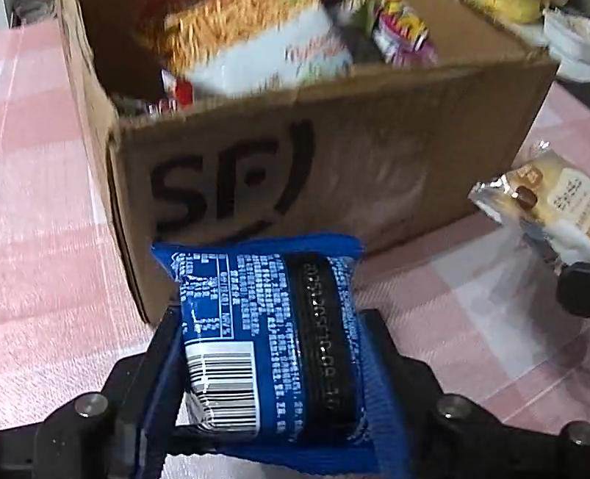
Give the pixel coordinates of the blue biscuit packet.
(x=267, y=337)
Check whether the distance from the camera to the spot at pixel (x=300, y=344) exceeds 220mm.
No.
